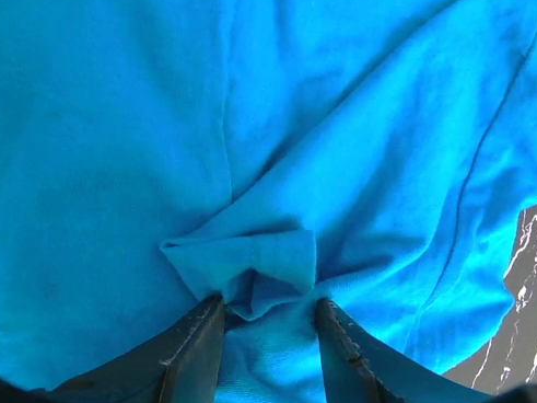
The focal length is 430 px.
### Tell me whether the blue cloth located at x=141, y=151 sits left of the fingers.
Yes.

